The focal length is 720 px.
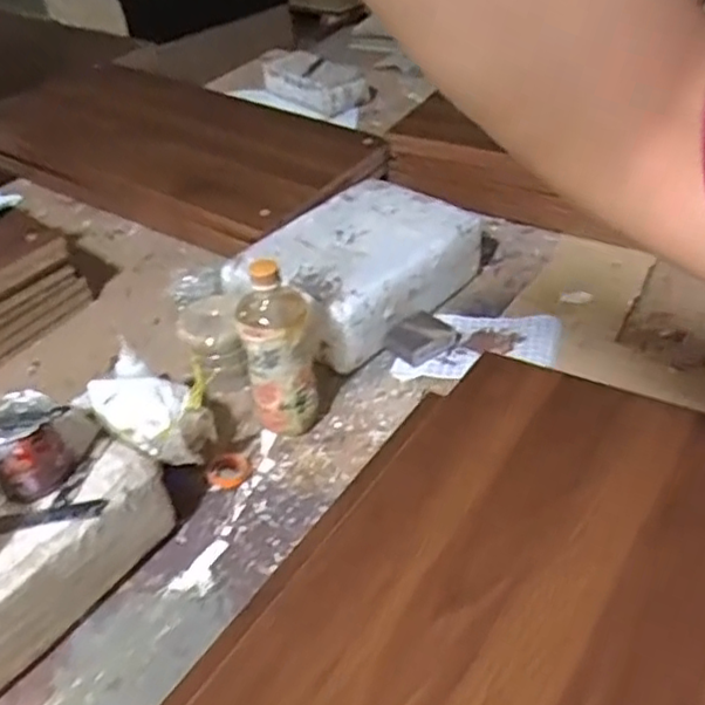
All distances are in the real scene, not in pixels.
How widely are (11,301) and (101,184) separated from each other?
0.336 metres

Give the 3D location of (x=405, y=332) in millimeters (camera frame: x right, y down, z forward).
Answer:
(68, -26, 912)

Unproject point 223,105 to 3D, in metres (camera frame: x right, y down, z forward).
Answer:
(-0.241, -0.459, 1.334)

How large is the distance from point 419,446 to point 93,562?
12.15 inches

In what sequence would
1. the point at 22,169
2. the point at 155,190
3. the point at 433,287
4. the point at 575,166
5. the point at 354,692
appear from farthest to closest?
the point at 22,169, the point at 155,190, the point at 433,287, the point at 354,692, the point at 575,166

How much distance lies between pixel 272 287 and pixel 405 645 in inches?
13.68

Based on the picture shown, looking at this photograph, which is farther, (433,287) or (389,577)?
(433,287)

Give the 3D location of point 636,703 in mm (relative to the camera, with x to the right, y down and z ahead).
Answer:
(191, 236, 481)

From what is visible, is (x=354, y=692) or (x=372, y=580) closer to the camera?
(x=354, y=692)

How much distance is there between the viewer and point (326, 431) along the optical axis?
2.671ft

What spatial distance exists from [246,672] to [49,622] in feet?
0.653

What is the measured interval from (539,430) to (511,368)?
102 millimetres

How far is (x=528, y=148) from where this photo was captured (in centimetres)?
27.8

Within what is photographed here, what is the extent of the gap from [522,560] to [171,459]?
1.123ft

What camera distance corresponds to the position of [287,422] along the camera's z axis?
783 mm

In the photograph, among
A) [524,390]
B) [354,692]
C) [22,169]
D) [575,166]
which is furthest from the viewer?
[22,169]

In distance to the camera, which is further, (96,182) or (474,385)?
(96,182)

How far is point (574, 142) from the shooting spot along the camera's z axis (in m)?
0.264

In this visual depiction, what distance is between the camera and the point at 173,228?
44.79 inches

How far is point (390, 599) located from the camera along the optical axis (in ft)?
1.815

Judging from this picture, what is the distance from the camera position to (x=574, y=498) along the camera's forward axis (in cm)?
62.9

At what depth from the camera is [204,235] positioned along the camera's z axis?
43.08 inches

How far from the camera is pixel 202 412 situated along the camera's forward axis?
70.0 centimetres
